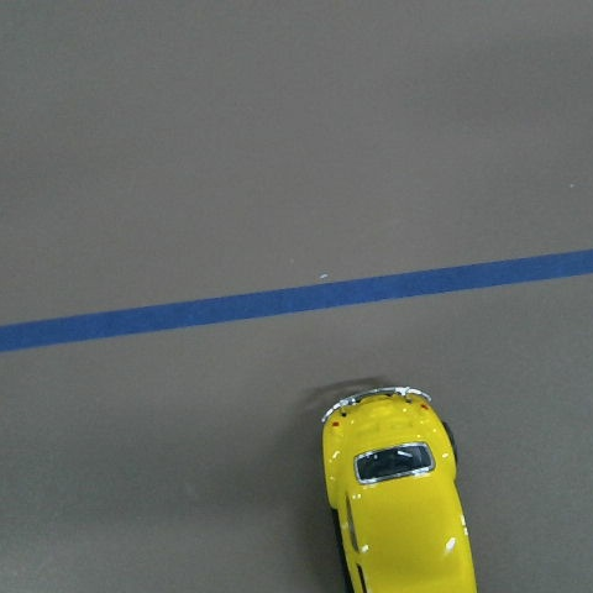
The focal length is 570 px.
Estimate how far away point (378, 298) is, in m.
0.229
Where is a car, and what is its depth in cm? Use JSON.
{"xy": [391, 456], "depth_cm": 18.7}
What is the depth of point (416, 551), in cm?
17.7
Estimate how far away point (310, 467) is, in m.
0.218
